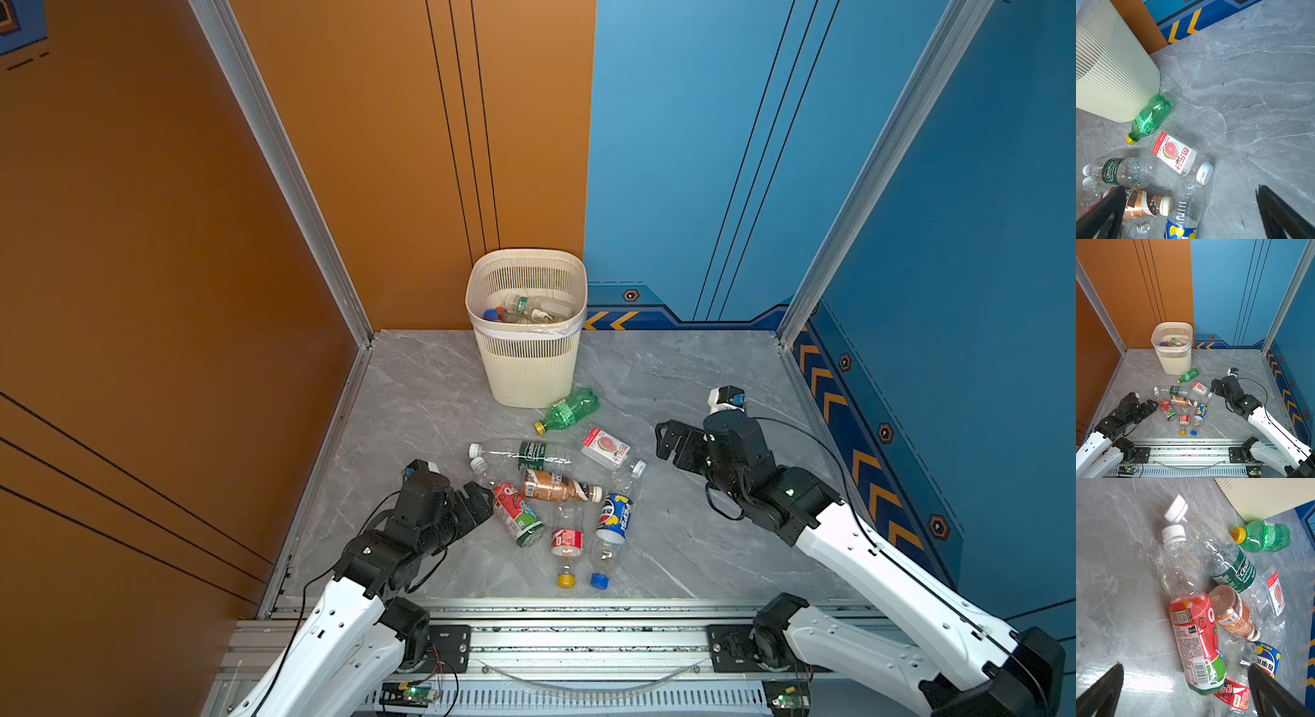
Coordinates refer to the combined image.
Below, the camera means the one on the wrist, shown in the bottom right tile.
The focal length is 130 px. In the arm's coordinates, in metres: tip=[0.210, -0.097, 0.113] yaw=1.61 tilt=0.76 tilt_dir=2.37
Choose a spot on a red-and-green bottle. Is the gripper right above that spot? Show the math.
Red-and-green bottle: at (1192, 635)
Spot straight below the gripper: (1139, 637)
Error right in the picture ≈ 0.049 m
Error up in the picture ≈ 0.006 m
Picture right, in the arm's axes = (cos(yaw), sin(yaw)) = (cos(1.61), sin(1.61)) = (-0.039, 0.999)
Picture up, in the arm's axes = (-sin(yaw), cos(yaw)) = (-0.999, -0.039)
Move = error right × picture right + error up × picture up = 0.049 × (-0.039, 0.999) + 0.006 × (-0.999, -0.039) = (-0.008, 0.049) m
Goal = tip + move = (0.210, -0.097) + (-0.008, 0.049) = (0.202, -0.048) m
Distance to move = √((-0.008)² + 0.049²) = 0.050 m
Lined up (within 0.02 m)? 0.050 ≥ 0.02, so no
